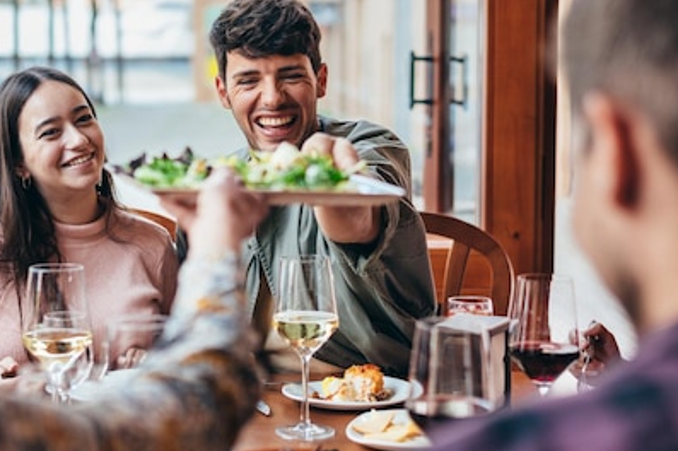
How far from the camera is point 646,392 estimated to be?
26.8 inches

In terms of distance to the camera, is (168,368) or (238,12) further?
(238,12)

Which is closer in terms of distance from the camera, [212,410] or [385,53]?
[212,410]

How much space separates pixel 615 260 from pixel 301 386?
1184mm

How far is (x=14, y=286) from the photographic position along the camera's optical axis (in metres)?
2.16

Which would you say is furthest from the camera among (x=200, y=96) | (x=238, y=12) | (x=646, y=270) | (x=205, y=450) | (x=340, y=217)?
(x=200, y=96)

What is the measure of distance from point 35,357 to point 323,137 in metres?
0.63

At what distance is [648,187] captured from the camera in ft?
2.47

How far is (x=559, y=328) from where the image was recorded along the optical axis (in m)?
1.61

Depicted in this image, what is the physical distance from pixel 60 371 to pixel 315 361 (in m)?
0.71

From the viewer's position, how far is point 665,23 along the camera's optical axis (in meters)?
0.73

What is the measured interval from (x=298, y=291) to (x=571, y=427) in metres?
1.03

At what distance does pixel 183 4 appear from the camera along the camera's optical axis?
225 inches

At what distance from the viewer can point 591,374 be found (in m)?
1.77

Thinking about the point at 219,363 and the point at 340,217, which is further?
the point at 340,217

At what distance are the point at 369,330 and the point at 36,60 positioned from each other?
3.76 m

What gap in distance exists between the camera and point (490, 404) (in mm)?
1236

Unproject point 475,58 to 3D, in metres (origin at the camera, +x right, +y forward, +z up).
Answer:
(0.45, 3.74, 0.55)

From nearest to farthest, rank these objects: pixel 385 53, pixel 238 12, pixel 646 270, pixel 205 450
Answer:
pixel 646 270 → pixel 205 450 → pixel 238 12 → pixel 385 53

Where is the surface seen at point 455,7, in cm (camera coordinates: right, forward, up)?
(40, 389, 74)

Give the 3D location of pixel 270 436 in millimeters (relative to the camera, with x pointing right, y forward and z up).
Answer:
(-100, 1678, -309)

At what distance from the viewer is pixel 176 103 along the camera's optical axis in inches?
228

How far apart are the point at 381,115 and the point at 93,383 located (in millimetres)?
4896
